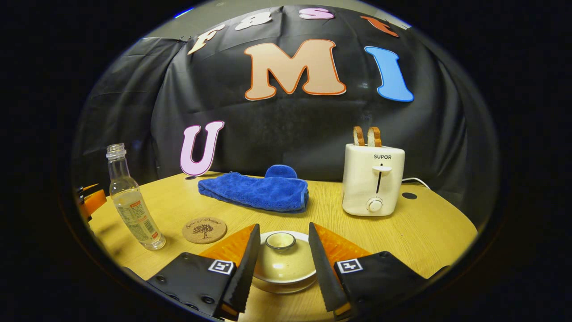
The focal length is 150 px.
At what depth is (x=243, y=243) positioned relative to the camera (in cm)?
9.9

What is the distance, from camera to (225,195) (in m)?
0.350

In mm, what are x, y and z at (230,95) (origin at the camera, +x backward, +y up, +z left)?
(-533, 347, 250)

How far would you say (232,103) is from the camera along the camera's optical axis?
1.784 ft

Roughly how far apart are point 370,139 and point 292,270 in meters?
0.399

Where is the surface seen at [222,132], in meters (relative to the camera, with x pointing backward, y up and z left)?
(-0.597, 0.164, 0.294)

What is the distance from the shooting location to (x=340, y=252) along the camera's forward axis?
0.082 meters

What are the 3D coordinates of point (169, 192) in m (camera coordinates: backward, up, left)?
(-0.392, -0.119, 0.437)

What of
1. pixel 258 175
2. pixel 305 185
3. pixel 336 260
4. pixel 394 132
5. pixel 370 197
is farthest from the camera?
pixel 258 175

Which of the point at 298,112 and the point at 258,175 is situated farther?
the point at 258,175

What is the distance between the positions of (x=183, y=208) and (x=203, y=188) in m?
0.109

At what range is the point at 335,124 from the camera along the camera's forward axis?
0.480 meters

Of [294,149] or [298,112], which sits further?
[294,149]

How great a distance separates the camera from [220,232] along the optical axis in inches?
8.58

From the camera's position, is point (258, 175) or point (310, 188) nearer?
point (310, 188)

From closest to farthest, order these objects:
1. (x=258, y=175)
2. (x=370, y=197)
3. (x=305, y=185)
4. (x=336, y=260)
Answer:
(x=336, y=260) → (x=370, y=197) → (x=305, y=185) → (x=258, y=175)

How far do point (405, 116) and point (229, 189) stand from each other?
2.157ft

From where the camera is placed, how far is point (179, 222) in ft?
0.753

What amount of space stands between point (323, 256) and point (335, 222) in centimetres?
21.7

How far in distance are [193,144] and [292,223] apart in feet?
2.222

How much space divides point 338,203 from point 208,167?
1.796 feet

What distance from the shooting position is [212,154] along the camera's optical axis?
0.581 m

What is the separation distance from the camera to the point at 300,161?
1.857 feet
